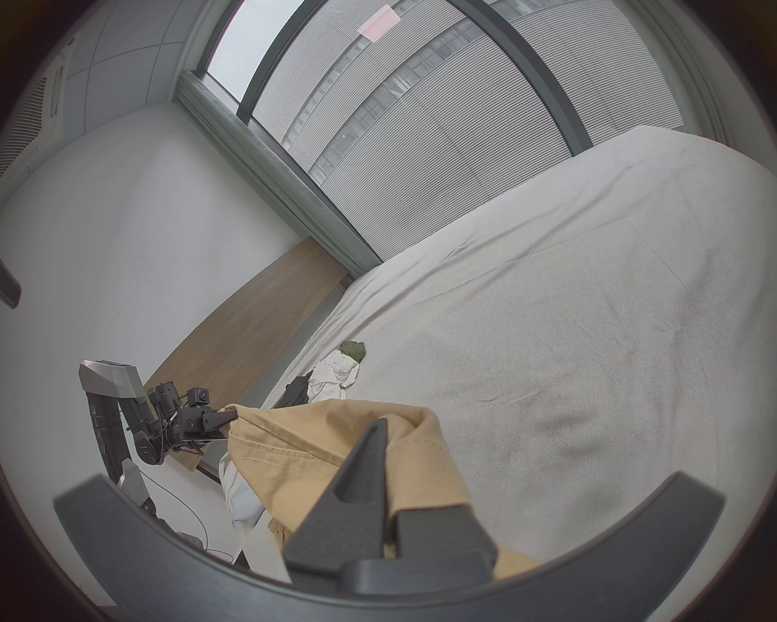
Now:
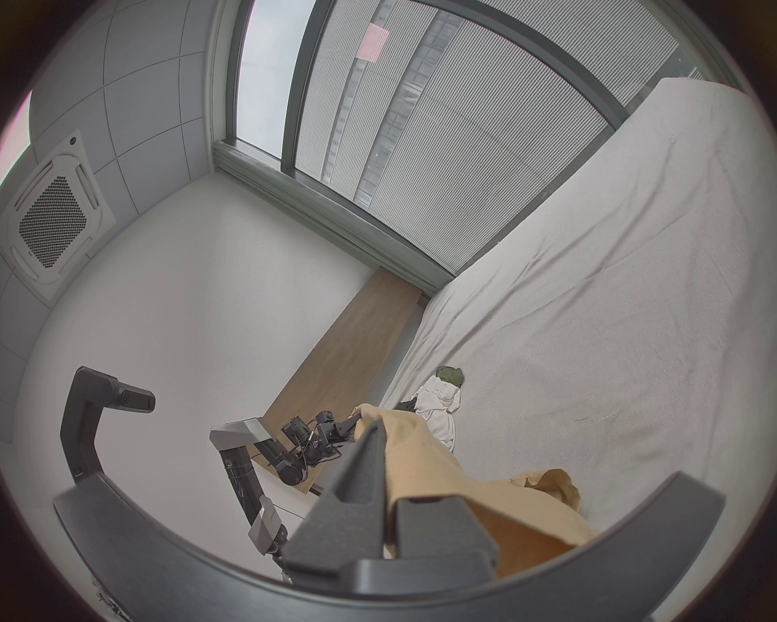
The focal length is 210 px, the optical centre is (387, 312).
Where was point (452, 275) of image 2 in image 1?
[381, 261]
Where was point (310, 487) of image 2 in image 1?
[196, 467]
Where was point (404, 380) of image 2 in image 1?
[309, 355]
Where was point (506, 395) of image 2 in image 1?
[404, 371]
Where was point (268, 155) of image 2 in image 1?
[229, 96]
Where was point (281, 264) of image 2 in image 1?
[205, 211]
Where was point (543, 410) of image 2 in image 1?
[443, 388]
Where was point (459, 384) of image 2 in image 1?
[359, 359]
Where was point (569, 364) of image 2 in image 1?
[478, 339]
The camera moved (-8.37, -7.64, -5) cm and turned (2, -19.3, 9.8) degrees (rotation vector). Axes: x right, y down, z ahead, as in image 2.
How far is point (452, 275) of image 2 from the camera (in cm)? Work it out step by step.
Match in image 1: (381, 261)
Lens distortion: small
Corrected for the turn = (381, 261) rotated by (-2, 19.3, -9.8) degrees = (445, 262)
Shift in y = 262 - 275 = -13 px
Pixels from centre = 262 - 312 = -50 px
Depth = (focal length * move down - pixels from centre * move ahead) / shift = (210 * (-7.64) - (-50) * (-5)) / (-13) = (-1604.4 - 250) / (-13) = -1854.4 / (-13) = 142.6 cm
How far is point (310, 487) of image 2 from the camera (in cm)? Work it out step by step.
Match in image 1: (196, 467)
Lens distortion: too large to triangulate
Estimated depth: about 81.5 cm
